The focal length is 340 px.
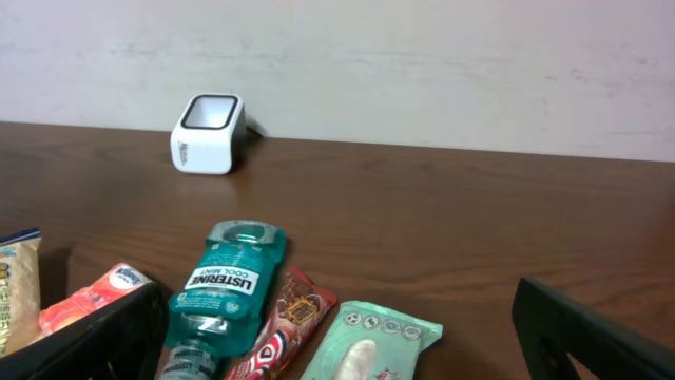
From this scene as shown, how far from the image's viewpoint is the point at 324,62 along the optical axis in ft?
1.80

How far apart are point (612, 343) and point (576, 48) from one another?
0.59m

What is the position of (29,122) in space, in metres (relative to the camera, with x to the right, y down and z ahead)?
(-0.597, -0.128, 0.662)

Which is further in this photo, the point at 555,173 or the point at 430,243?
the point at 555,173

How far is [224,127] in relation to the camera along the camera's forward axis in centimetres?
48.4

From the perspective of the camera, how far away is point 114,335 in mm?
72

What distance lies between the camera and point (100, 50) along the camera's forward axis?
57.7 cm

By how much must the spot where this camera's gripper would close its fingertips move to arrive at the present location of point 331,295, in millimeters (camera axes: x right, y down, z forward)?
(-2, 60, 210)

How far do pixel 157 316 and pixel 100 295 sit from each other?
0.23m

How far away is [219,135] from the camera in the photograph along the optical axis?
0.47m

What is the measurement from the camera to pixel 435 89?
1.807 ft

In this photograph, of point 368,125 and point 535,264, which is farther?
point 368,125

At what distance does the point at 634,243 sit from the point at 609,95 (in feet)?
0.89

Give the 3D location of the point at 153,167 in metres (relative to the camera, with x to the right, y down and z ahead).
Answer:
(-0.275, -0.032, 0.517)

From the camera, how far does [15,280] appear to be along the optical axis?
270 mm

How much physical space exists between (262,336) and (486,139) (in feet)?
1.64

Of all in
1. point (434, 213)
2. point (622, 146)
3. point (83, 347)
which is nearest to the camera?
point (83, 347)

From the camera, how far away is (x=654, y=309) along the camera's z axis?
303 mm

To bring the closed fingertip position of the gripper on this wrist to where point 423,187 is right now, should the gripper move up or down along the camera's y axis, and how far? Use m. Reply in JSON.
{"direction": "up", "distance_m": 0.036}

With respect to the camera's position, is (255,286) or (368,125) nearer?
(255,286)

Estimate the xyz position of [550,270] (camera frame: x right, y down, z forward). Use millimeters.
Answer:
(218, 83, 343)

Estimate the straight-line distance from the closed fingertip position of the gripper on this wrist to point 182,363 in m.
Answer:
0.17

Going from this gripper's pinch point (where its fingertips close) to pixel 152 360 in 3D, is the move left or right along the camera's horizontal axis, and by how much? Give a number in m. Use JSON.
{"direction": "left", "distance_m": 0.045}

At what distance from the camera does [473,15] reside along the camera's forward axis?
19.45 inches

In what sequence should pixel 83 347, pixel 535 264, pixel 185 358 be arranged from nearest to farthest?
1. pixel 83 347
2. pixel 185 358
3. pixel 535 264

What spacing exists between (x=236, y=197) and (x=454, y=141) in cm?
37.6

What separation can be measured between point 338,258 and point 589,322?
0.29 meters
